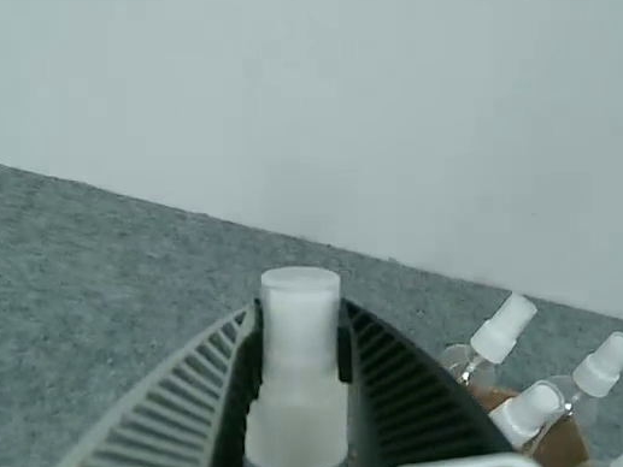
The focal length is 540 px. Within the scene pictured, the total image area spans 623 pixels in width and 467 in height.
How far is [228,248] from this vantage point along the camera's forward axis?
51.0 centimetres

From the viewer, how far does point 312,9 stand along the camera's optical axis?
46.5 cm

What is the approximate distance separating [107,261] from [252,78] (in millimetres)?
207

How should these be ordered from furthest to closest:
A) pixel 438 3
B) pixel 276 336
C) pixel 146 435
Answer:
pixel 438 3 > pixel 276 336 > pixel 146 435

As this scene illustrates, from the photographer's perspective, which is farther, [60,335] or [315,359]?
[60,335]

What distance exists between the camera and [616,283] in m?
0.60

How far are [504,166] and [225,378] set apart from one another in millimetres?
491

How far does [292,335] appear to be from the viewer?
0.408 ft

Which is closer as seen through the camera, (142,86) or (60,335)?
(60,335)

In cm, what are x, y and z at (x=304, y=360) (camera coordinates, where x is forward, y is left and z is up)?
(12.6, 0.2, -2.9)

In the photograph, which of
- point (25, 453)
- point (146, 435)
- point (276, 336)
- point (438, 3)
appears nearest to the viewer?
point (146, 435)

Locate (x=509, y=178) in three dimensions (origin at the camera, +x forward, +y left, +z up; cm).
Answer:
(54.2, -20.0, 5.5)

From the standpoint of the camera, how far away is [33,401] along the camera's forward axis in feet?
1.07

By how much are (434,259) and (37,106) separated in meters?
0.43

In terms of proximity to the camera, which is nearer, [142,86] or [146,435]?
[146,435]

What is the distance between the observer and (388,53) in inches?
19.01

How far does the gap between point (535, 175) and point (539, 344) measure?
17.5 cm

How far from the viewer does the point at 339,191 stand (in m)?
0.57

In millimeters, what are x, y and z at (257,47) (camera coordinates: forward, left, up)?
(488, 48, 166)

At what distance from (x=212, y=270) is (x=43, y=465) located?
0.675ft

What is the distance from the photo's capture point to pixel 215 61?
49.9cm

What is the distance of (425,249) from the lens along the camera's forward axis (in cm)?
60.4

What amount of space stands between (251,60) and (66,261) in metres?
0.23
